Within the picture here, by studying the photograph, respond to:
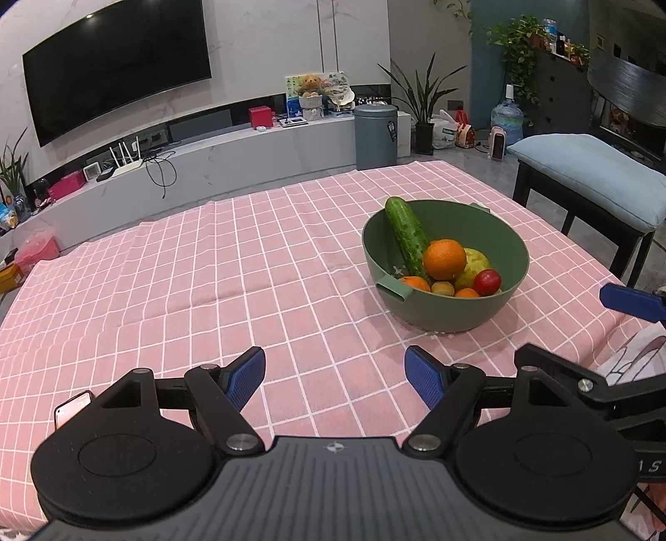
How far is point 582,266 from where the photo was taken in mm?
392

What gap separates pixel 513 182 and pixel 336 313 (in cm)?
184.1

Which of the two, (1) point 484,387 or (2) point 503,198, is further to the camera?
(2) point 503,198

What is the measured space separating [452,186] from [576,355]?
455 mm

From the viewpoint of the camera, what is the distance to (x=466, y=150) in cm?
209.5

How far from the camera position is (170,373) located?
1.006 feet

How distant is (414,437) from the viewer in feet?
0.201

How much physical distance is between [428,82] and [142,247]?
199.4 centimetres

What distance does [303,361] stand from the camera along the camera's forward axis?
0.315 meters

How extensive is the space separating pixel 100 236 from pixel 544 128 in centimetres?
357.2

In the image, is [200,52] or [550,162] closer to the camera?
[550,162]

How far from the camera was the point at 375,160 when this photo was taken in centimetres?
167.3

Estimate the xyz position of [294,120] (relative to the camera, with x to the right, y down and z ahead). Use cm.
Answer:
(-23.7, -94.9, 170.0)

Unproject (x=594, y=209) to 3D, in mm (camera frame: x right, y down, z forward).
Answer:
(595, -156, 512)

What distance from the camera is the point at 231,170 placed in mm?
1626

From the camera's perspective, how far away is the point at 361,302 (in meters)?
0.374

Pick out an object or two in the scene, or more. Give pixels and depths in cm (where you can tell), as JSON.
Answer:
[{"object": "phone", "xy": [70, 409]}, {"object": "pink checked tablecloth", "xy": [258, 266], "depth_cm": 44.5}]

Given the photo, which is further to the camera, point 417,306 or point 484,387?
point 417,306
